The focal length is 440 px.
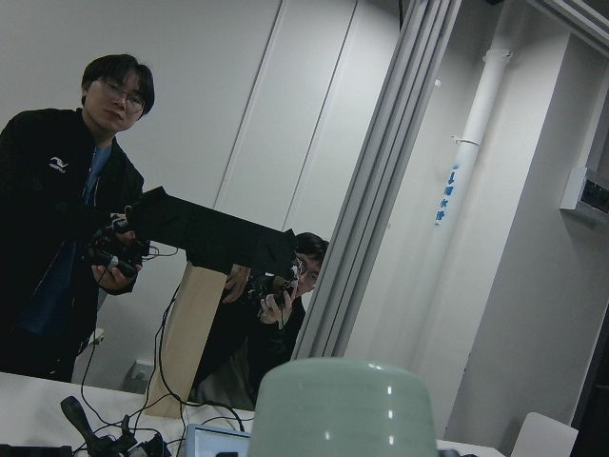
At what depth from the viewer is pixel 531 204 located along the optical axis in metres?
2.334

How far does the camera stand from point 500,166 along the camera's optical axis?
8.098 feet

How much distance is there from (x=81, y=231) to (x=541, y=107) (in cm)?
225.7

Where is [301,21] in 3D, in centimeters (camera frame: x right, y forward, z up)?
(-2.2, 251.5, 119.1)

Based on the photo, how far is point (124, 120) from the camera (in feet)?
4.617

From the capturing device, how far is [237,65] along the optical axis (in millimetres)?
2420

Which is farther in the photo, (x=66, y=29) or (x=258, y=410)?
(x=66, y=29)

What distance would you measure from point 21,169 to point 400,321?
85.49 inches

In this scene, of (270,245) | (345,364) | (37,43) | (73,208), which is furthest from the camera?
(37,43)

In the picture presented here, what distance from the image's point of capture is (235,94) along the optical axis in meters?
2.431

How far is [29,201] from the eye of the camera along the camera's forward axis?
4.281ft

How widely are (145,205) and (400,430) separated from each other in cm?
103.0

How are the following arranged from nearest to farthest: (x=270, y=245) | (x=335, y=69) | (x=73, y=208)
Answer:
(x=270, y=245), (x=73, y=208), (x=335, y=69)

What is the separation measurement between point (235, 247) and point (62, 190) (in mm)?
628

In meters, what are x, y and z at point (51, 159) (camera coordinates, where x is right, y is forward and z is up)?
(-0.768, 1.341, 0.217)

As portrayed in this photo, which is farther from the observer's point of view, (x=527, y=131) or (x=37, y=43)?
(x=527, y=131)

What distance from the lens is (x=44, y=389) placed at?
3.538 ft

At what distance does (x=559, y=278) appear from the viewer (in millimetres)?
2471

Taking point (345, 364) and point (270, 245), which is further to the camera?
point (270, 245)

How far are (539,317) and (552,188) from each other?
0.711m

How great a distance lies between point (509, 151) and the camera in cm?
243.9

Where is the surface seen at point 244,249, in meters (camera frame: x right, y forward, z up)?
(-0.158, 1.152, -0.049)

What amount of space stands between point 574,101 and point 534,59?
1.072 ft
